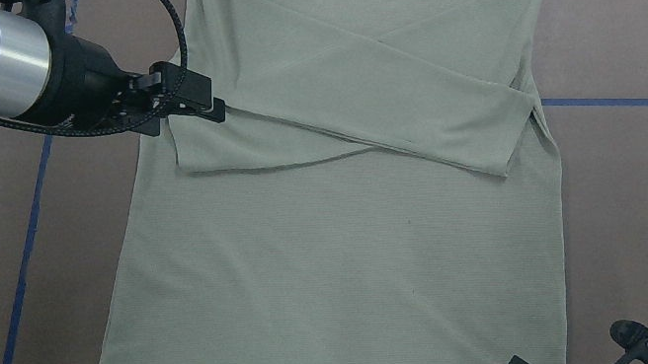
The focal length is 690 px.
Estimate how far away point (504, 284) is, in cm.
81.3
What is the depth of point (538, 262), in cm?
82.2
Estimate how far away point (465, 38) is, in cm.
93.1
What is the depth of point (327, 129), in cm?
88.0
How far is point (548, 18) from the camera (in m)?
0.943
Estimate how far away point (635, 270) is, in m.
0.823
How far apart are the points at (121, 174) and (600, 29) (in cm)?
65.7
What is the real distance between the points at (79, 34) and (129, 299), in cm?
37.9
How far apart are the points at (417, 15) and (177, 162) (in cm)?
37.4
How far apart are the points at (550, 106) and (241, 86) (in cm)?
40.2
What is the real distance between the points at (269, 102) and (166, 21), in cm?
19.6
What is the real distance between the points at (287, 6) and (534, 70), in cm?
34.5
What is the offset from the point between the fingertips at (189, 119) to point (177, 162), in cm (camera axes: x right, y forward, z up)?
-7.0, 19.7, -3.4
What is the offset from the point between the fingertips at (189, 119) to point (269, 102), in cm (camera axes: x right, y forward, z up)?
4.0, 22.6, 4.4
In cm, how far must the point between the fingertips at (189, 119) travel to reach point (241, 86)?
23.9
